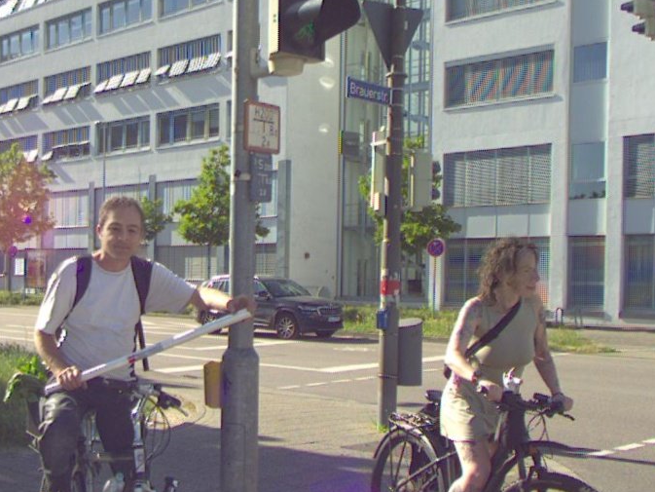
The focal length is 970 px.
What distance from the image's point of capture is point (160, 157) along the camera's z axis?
53.6 m

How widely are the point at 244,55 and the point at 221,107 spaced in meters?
47.5

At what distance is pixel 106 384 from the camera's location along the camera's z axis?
155 inches

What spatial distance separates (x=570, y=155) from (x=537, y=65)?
12.4 ft

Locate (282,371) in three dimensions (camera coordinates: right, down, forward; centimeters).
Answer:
(-83, 214, 1725)

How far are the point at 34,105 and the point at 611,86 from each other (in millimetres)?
36357

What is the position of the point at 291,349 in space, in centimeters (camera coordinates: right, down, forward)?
(-88, 225, 2217)

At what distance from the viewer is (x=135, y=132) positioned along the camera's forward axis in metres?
60.0

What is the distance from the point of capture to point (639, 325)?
35.2 meters

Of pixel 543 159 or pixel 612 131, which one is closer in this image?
pixel 612 131

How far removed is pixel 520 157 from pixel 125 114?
22897 millimetres

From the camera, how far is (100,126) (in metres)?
57.5

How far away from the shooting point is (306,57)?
13.2ft

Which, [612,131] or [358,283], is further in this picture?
[358,283]

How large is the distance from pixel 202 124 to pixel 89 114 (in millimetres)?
8574

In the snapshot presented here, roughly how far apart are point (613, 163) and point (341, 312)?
16.9 metres

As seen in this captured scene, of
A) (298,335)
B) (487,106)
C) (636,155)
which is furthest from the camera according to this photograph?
(487,106)

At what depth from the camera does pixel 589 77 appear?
3989cm

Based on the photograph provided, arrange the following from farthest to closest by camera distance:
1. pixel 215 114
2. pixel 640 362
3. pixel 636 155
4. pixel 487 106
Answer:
1. pixel 215 114
2. pixel 487 106
3. pixel 636 155
4. pixel 640 362

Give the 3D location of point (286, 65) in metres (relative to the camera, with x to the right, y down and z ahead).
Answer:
(-0.18, -0.71, 4.07)

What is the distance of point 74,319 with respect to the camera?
161 inches

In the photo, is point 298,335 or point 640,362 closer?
point 640,362

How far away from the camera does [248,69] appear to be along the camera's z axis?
409 centimetres
